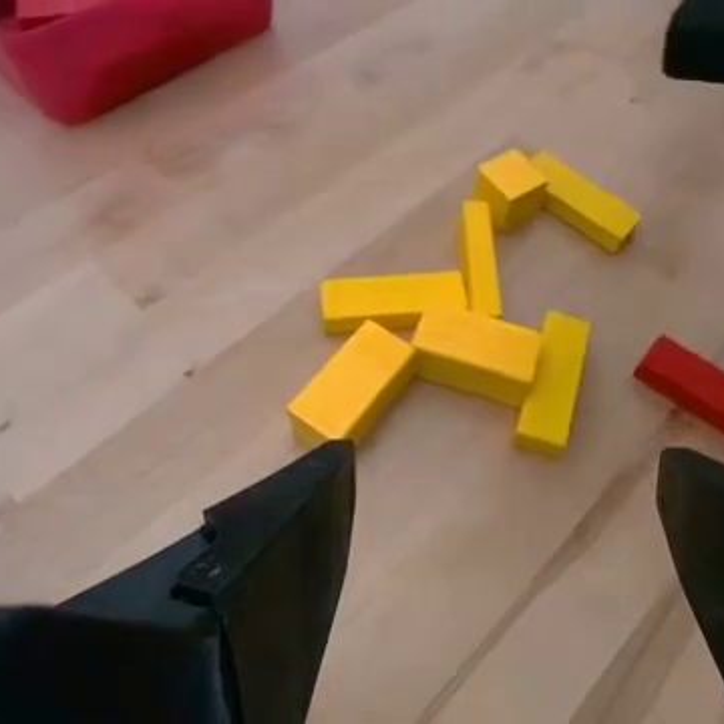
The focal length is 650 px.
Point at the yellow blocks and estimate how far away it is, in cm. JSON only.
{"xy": [461, 344], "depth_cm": 31.5}
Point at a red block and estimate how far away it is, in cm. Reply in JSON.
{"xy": [712, 393], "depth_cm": 33.3}
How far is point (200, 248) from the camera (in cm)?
35.9
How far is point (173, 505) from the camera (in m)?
0.292
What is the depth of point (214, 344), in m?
0.333
